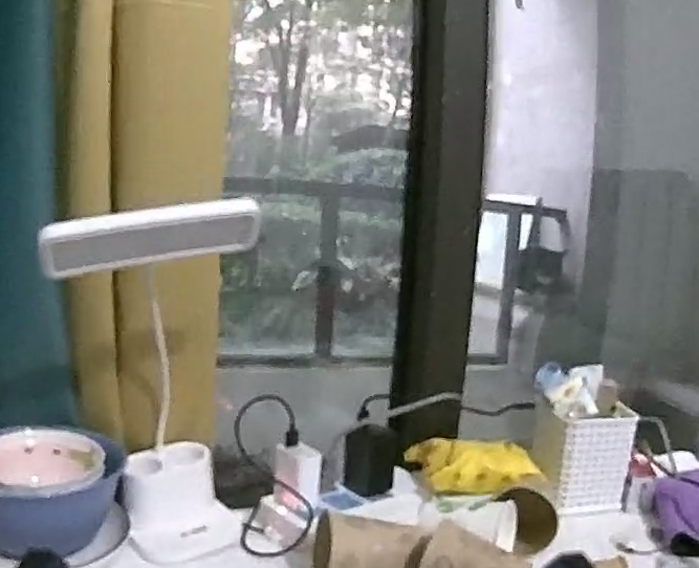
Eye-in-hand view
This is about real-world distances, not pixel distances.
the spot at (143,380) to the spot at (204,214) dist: 21.7 centimeters.
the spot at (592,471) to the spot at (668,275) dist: 44.8 centimeters.
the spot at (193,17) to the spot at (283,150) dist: 24.6 centimeters.
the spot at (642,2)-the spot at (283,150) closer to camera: The spot at (283,150).
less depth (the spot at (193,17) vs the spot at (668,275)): The spot at (193,17).
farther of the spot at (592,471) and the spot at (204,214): The spot at (592,471).
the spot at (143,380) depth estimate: 56.2 centimeters.
